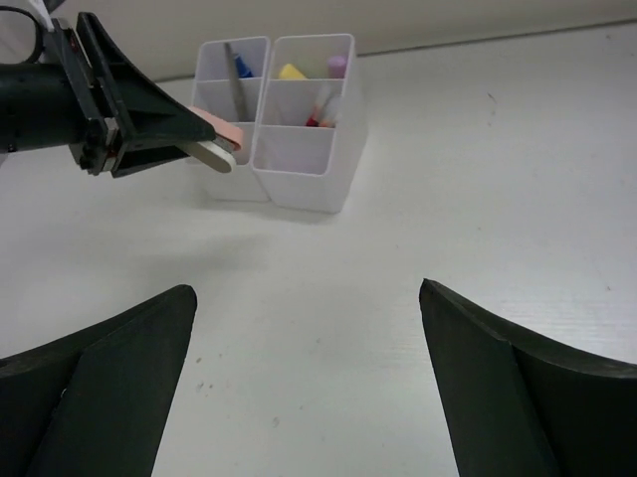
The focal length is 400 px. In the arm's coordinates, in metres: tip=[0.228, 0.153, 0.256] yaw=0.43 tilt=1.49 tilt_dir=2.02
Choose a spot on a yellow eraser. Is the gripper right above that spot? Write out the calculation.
Yellow eraser: pixel (289, 72)
Going straight down, the gripper lands at: (387, 418)
Offset right in the picture: about -0.059 m
Offset up in the picture: about 0.343 m
Picture right, in the arm's axes = (cos(yaw), sin(yaw)) = (cos(0.43), sin(0.43)) = (0.909, 0.417)
Picture up, in the arm's axes = (-sin(yaw), cos(yaw)) = (-0.417, 0.909)
Move = offset right * picture right + offset up * picture up = -0.059 * (0.909, 0.417) + 0.343 * (-0.417, 0.909) = (-0.197, 0.287) m
Target = tip + move = (0.228, 0.153) + (-0.197, 0.287) = (0.031, 0.440) m
Length of the move = sqrt((-0.197)^2 + 0.287^2) = 0.348 m
Lined up (within 0.02 m)? 0.348 >= 0.02, so no
